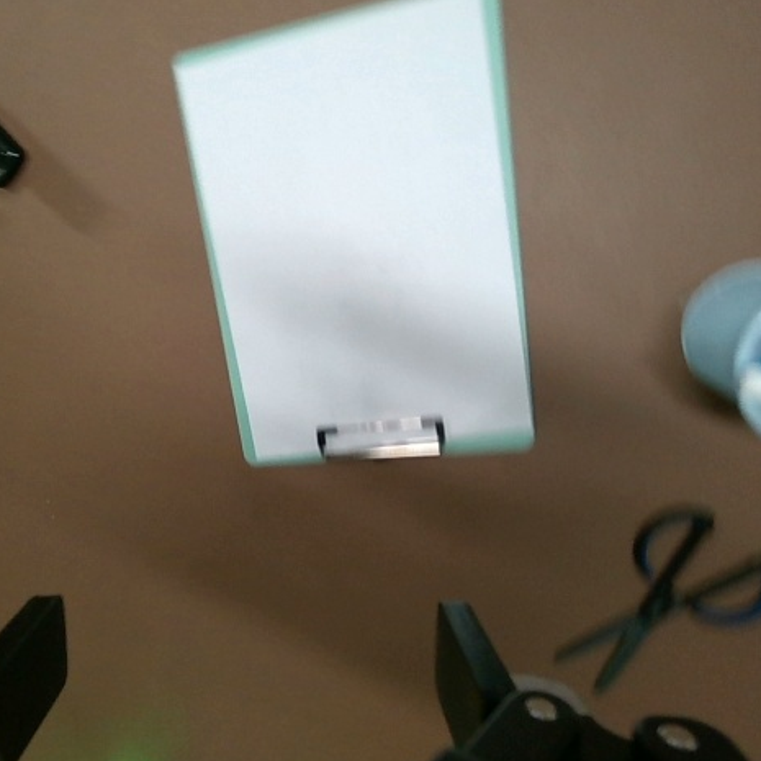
- Work out how much the end effector should move sideways and vertically to point at the white clipboard at <351, 153>. Tell me briefly.
- 5.0 cm right and 18.8 cm up to line up with the white clipboard at <351, 153>.
- How far should the hand move laterally to line up with the scissors at <758, 570>? Tell me briefly.
- My estimate is 33.3 cm right.
- How far does the arm still need to advance before the fingertips are even with the scissors at <758, 570>? Tell me briefly.
- 25.9 cm from the fingertips.
- how far do I still have to push forward to be even with the white clipboard at <351, 153>
Tell me briefly.
- Approximately 29.7 cm.
